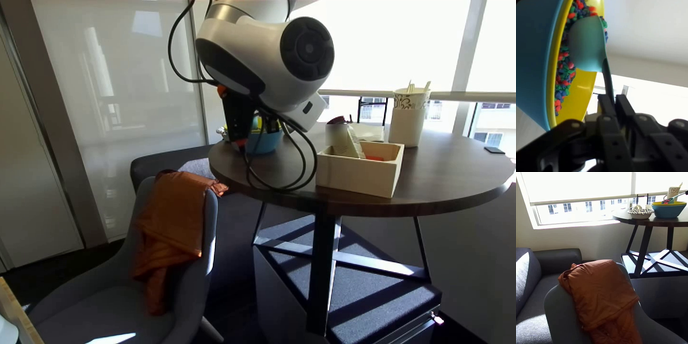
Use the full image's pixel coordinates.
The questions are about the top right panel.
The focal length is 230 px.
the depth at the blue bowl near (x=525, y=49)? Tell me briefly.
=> About 175 millimetres.
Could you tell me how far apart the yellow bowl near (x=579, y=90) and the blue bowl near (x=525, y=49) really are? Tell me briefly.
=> ~163 millimetres
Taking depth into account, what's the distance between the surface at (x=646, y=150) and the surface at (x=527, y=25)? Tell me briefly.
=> Estimated: 133 millimetres.
